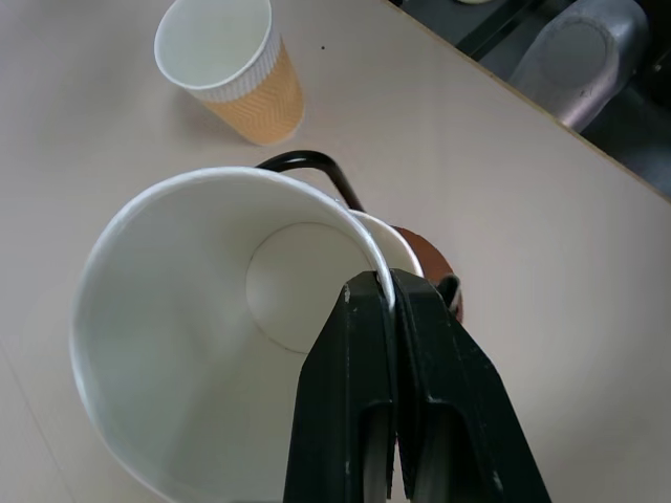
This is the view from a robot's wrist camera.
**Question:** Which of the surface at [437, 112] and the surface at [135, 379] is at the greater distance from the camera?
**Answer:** The surface at [437, 112].

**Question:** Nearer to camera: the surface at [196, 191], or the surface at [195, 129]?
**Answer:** The surface at [196, 191].

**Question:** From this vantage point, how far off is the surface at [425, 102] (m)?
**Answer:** Around 0.280 m.

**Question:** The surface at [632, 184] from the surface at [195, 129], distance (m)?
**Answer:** Around 0.297 m.

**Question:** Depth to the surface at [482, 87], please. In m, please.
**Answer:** Around 0.274 m.

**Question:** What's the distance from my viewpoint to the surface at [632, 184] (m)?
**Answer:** Around 0.239 m.

